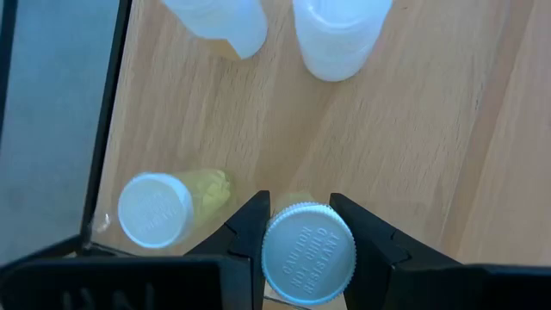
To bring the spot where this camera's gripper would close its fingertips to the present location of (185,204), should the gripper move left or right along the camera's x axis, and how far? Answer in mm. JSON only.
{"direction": "left", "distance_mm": 43}

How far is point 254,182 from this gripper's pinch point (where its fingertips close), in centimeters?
4.9

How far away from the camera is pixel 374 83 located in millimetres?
141

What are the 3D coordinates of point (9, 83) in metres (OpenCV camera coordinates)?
(-0.997, -0.272, 1.022)

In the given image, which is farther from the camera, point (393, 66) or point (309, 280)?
point (393, 66)

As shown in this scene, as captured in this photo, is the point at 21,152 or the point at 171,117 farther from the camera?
the point at 21,152

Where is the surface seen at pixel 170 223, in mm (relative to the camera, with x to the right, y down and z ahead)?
(-38, 23, 97)

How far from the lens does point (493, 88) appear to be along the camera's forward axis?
17.3 centimetres

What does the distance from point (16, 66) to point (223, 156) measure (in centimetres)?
130.3

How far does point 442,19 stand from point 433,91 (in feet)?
0.114

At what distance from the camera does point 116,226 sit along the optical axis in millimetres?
166

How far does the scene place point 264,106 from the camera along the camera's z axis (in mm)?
149

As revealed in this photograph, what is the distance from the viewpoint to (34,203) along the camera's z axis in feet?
3.273

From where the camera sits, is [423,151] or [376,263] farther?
[423,151]

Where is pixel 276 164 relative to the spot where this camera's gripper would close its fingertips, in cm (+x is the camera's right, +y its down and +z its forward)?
(-1.1, -1.5, 4.1)

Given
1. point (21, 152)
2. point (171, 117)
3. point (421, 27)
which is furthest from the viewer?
point (21, 152)

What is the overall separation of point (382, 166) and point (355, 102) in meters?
0.036

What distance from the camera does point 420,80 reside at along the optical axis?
0.452 feet

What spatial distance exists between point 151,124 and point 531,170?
0.233 meters

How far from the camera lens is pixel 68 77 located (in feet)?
3.126

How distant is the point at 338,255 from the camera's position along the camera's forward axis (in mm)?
75

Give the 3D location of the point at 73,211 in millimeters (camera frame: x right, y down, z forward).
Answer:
(-703, 186, 948)

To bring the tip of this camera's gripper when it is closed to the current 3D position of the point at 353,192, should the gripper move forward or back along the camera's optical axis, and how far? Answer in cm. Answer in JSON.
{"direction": "forward", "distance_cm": 3.7}

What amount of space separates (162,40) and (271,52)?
0.202 feet

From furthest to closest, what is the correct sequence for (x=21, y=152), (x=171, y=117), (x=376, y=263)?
(x=21, y=152) > (x=171, y=117) > (x=376, y=263)

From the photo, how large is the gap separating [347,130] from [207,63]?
0.083 metres

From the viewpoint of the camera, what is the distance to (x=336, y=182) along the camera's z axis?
14.7cm
